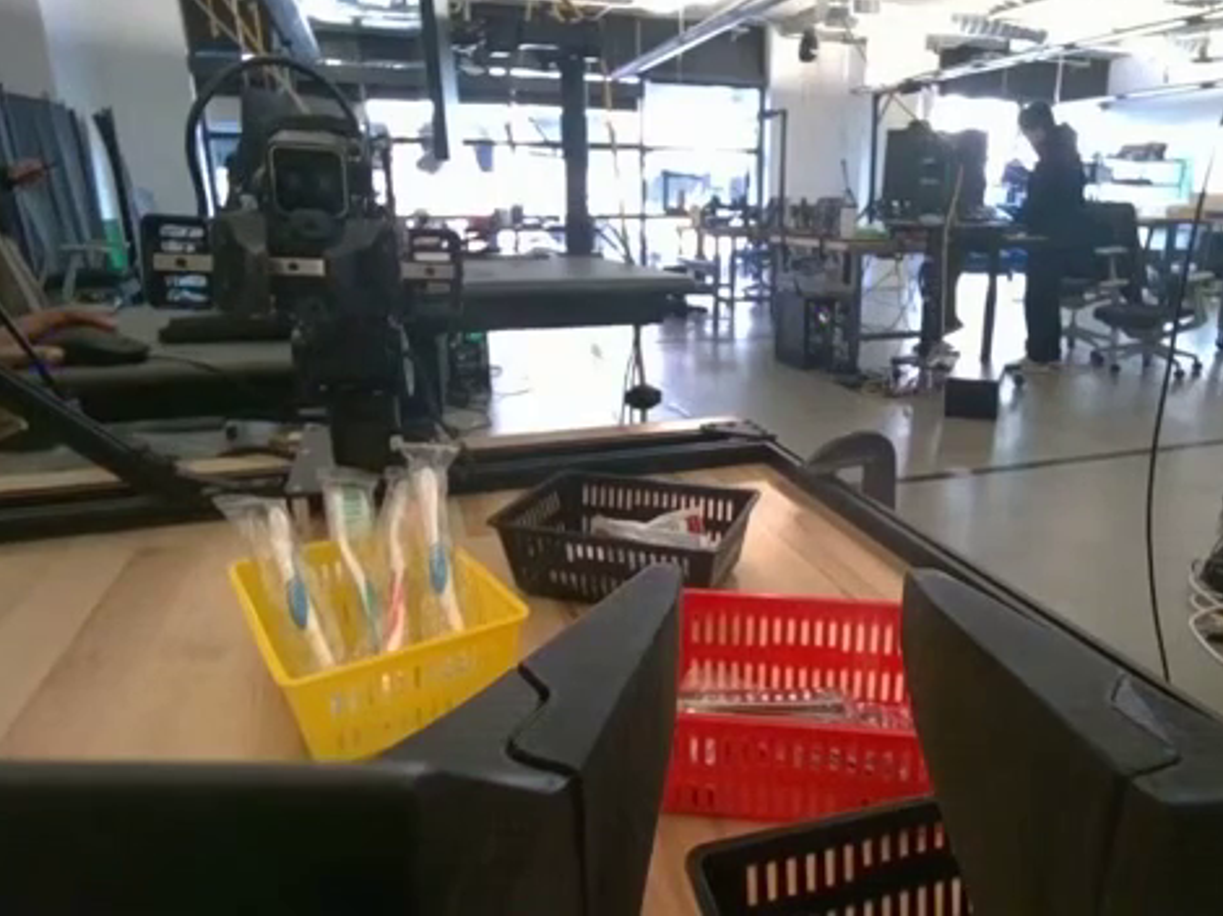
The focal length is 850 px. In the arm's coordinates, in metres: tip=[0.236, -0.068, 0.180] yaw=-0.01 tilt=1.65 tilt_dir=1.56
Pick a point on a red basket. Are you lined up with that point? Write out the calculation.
Red basket: at (776, 696)
Where the gripper would land if it went straight down: below the image
Error right in the image ≈ 0.016 m
Error up in the image ≈ 0.276 m
Image right, in the arm's axes = (cos(yaw), sin(yaw)) = (cos(-0.01), sin(-0.01)) = (1.000, -0.010)
Image up, in the arm's axes = (-sin(yaw), cos(yaw)) = (0.010, 1.000)
Move = error right × image right + error up × image up = 0.016 × (1.000, -0.010) + 0.276 × (0.010, 1.000) = (0.019, 0.276) m
Goal = tip + move = (0.236, -0.068) + (0.019, 0.276) = (0.255, 0.208) m
Length of the move = √(0.019² + 0.276²) = 0.277 m
Lined up (within 0.02 m)? 0.277 ≥ 0.02, so no
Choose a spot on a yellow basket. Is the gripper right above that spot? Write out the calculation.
Yellow basket: at (378, 662)
Where the gripper would land if it went straight down: below the image
Error right in the image ≈ -0.164 m
Error up in the image ≈ 0.232 m
Image right, in the arm's axes = (cos(yaw), sin(yaw)) = (cos(-0.01), sin(-0.01)) = (1.000, -0.010)
Image up, in the arm's axes = (-sin(yaw), cos(yaw)) = (0.010, 1.000)
Move = error right × image right + error up × image up = -0.164 × (1.000, -0.010) + 0.232 × (0.010, 1.000) = (-0.162, 0.234) m
Goal = tip + move = (0.236, -0.068) + (-0.162, 0.234) = (0.074, 0.166) m
Length of the move = √((-0.162)² + 0.234²) = 0.285 m
Lined up (within 0.02 m)? 0.285 ≥ 0.02, so no
